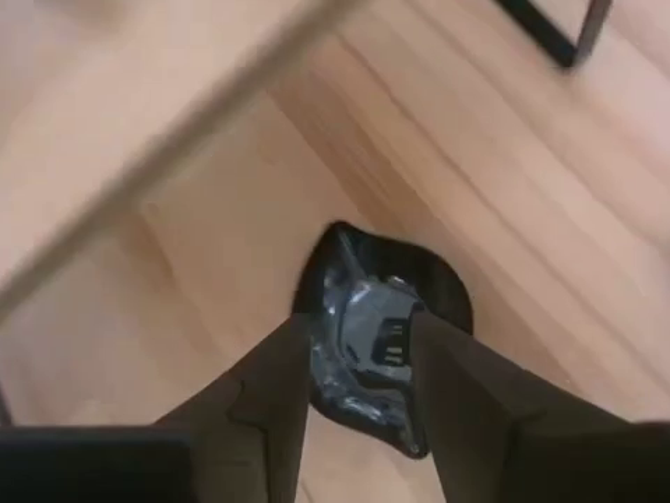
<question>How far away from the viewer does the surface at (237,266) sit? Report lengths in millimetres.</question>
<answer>260 mm</answer>
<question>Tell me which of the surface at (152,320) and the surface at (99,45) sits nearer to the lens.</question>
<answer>the surface at (99,45)</answer>
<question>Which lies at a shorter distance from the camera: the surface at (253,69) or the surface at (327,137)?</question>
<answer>the surface at (253,69)</answer>
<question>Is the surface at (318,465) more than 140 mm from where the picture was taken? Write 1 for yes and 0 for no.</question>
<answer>1</answer>
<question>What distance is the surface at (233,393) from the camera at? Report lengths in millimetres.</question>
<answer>65 mm</answer>
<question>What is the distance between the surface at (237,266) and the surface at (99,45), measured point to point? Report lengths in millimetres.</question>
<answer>163 mm</answer>
